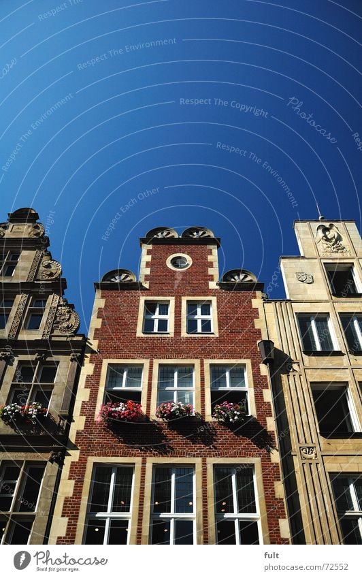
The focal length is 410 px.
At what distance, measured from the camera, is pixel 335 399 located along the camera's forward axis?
49.0 ft

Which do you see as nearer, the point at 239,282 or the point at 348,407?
the point at 348,407

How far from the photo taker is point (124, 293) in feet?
58.5

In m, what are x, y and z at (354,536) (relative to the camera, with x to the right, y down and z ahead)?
(4.97, 7.11, 11.73)

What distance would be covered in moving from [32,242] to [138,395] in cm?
966

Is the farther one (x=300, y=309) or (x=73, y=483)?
(x=300, y=309)

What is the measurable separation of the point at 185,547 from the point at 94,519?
119 inches

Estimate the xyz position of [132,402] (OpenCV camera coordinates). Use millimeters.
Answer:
(-1666, 3890, 13992)

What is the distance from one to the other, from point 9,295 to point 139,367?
6.86 m

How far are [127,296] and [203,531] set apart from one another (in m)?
9.45

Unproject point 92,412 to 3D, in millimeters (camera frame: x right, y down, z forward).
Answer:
(-3033, 4240, 14070)

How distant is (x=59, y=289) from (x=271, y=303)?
30.0 feet

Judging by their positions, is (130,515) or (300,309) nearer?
(130,515)

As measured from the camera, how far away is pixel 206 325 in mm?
16859

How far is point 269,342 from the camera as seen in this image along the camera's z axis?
15.3 metres

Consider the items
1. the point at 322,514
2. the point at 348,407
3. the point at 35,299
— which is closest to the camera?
the point at 322,514

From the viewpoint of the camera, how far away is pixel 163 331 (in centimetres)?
1644

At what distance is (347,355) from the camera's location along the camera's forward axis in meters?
15.4

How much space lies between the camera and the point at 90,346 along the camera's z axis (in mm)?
15906

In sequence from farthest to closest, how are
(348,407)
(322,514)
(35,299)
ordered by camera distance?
(35,299) > (348,407) > (322,514)

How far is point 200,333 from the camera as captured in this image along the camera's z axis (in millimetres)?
16297

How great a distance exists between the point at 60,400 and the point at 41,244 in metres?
8.40

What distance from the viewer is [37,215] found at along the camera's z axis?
21.1 m
